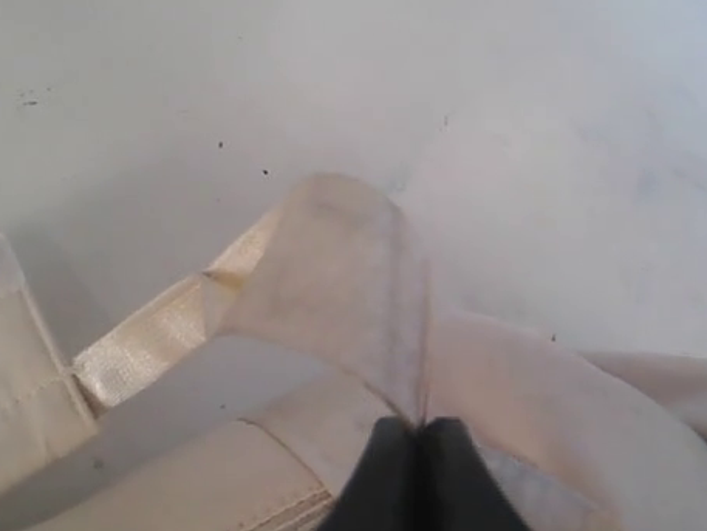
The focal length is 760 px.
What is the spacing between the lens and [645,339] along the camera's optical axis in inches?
16.32

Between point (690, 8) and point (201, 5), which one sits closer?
point (201, 5)

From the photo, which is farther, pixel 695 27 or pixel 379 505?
pixel 695 27

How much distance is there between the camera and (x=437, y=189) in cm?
40.7

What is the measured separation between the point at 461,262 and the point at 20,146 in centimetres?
21.0

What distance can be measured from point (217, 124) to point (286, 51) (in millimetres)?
64

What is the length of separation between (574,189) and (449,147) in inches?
3.25

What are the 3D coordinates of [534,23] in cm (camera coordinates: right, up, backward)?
(11.8, 15.7, -49.2)

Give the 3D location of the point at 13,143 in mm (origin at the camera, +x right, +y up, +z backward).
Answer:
(-143, 52, -336)

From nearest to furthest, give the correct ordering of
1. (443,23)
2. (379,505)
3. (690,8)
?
(379,505), (443,23), (690,8)

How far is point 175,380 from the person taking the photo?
1.020ft

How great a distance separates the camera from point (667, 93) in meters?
0.51

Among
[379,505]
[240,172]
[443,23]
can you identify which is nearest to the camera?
[379,505]

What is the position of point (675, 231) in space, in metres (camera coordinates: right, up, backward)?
(0.198, 0.021, -0.459)

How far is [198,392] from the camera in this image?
0.31 meters

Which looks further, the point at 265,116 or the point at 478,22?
the point at 478,22

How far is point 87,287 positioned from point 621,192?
1.011 feet

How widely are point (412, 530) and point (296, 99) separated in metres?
0.33

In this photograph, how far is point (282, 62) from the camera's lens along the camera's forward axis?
406 mm

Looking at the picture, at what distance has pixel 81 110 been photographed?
354 millimetres

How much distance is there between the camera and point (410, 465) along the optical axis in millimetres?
99

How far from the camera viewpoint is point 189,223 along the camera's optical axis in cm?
34.9

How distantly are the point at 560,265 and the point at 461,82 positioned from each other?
0.12m
